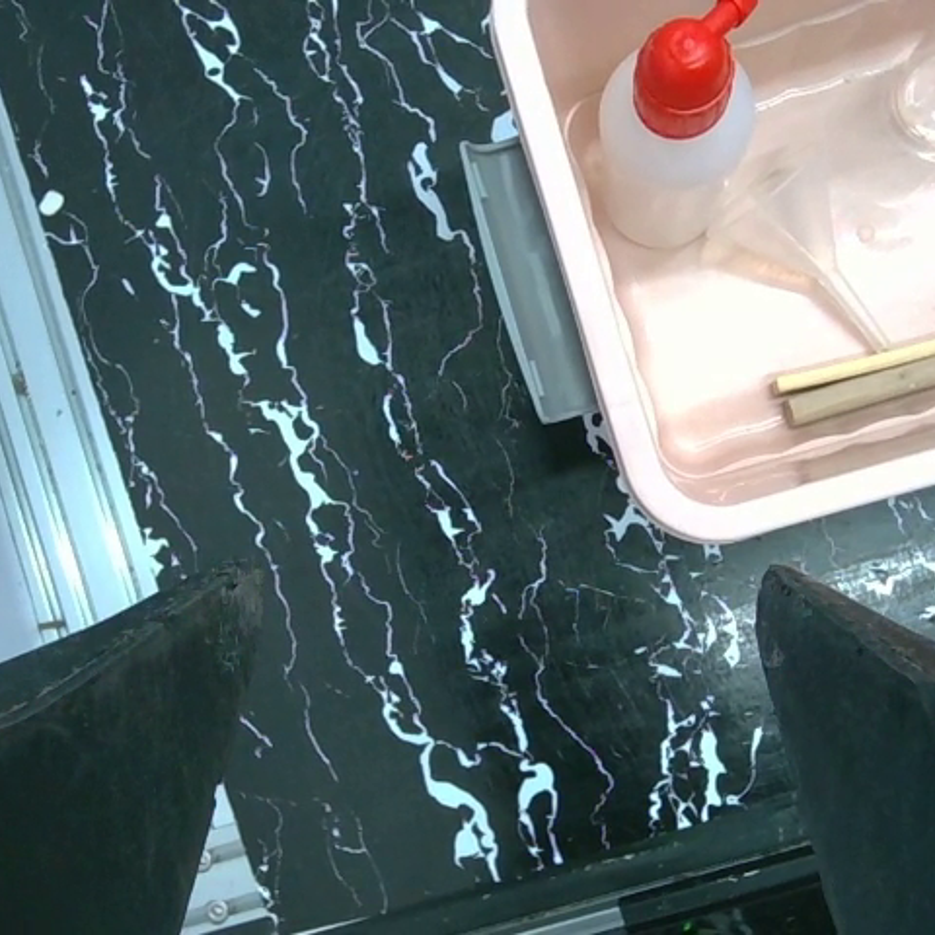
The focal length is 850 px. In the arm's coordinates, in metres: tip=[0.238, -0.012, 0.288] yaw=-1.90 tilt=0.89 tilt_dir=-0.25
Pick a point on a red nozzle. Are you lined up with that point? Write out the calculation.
Red nozzle: at (686, 59)
Going straight down, the gripper lands at: (559, 516)
Error right in the picture ≈ 0.045 m
Error up in the picture ≈ 0.154 m
Picture right, in the arm's axes = (cos(yaw), sin(yaw)) = (cos(-1.90), sin(-1.90)) = (-0.323, -0.946)
Picture up, in the arm's axes = (-sin(yaw), cos(yaw)) = (0.946, -0.323)
Move = error right * picture right + error up * picture up = 0.045 * (-0.323, -0.946) + 0.154 * (0.946, -0.323) = (0.131, -0.092) m
Target = tip + move = (0.238, -0.012) + (0.131, -0.092) = (0.369, -0.104) m
Length of the move = sqrt(0.131^2 + (-0.092)^2) = 0.160 m
Lined up (within 0.02 m)? 0.160 >= 0.02, so no
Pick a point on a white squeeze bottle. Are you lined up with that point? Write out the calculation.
White squeeze bottle: at (674, 115)
Going straight down, the gripper lands at: (559, 516)
Error right in the picture ≈ 0.043 m
Error up in the picture ≈ 0.144 m
Picture right, in the arm's axes = (cos(yaw), sin(yaw)) = (cos(-1.90), sin(-1.90)) = (-0.323, -0.946)
Picture up, in the arm's axes = (-sin(yaw), cos(yaw)) = (0.946, -0.323)
Move = error right * picture right + error up * picture up = 0.043 * (-0.323, -0.946) + 0.144 * (0.946, -0.323) = (0.122, -0.087) m
Target = tip + move = (0.238, -0.012) + (0.122, -0.087) = (0.360, -0.099) m
Length of the move = sqrt(0.122^2 + (-0.087)^2) = 0.150 m
Lined up (within 0.02 m)? 0.150 >= 0.02, so no
